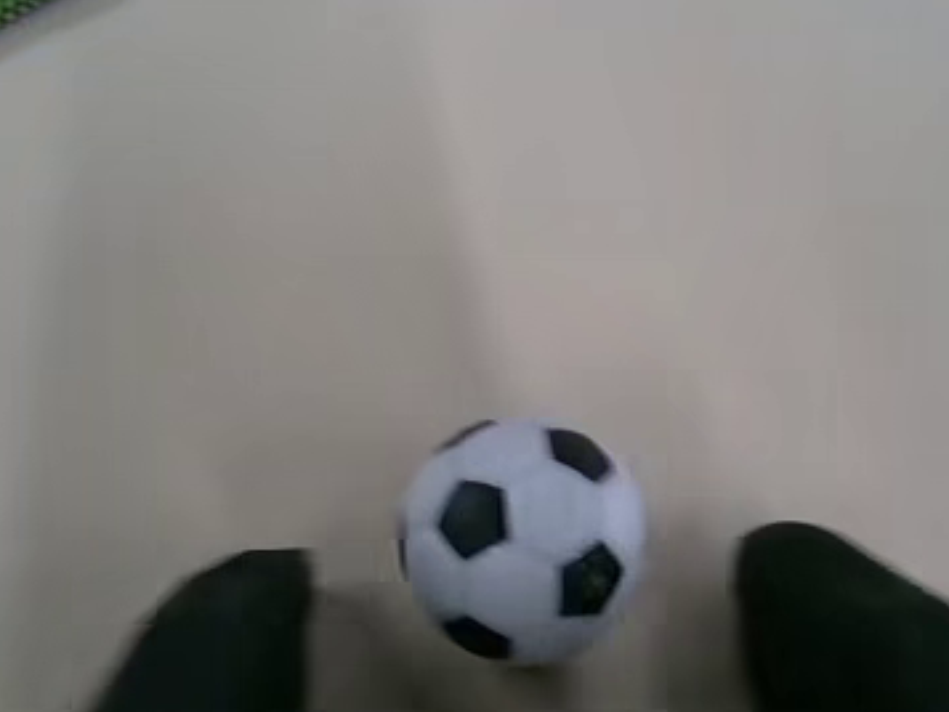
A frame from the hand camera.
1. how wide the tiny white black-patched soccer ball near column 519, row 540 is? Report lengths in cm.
2.1 centimetres
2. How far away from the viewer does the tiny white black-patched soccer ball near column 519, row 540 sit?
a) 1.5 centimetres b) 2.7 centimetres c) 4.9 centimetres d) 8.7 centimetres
d
